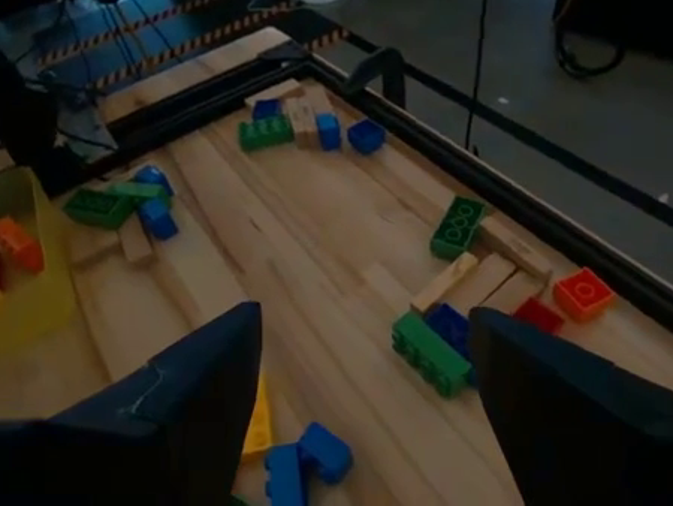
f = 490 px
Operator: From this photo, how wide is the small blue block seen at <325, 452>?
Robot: I'd say 2.3 cm.
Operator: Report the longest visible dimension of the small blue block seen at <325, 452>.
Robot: Around 4.0 cm, longest side.
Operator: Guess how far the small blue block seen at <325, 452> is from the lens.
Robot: Somewhere near 32.1 cm.
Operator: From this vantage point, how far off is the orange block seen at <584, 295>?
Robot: The camera is 38.5 cm from the orange block seen at <584, 295>.
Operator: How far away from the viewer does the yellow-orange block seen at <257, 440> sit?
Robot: Its depth is about 34.2 cm.
